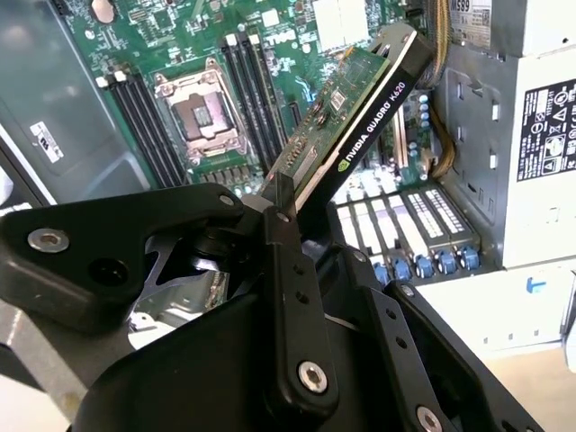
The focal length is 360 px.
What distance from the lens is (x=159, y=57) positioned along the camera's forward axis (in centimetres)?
34.2

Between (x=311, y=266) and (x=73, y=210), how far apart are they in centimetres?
5.8

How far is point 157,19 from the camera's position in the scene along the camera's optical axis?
326mm

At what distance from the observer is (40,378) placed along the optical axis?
60mm

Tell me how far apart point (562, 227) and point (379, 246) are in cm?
14.6

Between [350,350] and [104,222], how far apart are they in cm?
6.2

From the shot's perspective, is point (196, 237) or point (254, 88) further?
point (254, 88)

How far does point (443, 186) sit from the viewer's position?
0.40m

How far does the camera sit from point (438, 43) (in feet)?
0.86

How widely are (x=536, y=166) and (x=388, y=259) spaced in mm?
141

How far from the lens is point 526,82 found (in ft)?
0.71

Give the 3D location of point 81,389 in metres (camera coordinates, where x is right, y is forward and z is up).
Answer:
(-0.034, 0.058, -0.029)

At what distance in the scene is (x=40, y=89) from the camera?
281mm

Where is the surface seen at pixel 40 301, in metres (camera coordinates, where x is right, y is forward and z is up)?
(-0.044, 0.062, -0.015)

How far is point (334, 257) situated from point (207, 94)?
0.959 ft

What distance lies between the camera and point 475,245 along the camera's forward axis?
0.32 m

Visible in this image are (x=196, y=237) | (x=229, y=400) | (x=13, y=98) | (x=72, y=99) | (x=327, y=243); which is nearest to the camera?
(x=229, y=400)

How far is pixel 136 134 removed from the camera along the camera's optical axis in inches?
14.97

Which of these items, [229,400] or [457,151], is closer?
[229,400]

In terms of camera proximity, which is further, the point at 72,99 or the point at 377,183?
the point at 377,183

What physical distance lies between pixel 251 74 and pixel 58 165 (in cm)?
19.0

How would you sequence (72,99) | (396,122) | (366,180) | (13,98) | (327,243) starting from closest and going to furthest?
(327,243)
(13,98)
(72,99)
(396,122)
(366,180)

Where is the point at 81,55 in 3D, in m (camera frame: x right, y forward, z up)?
(-0.198, 0.339, 0.154)
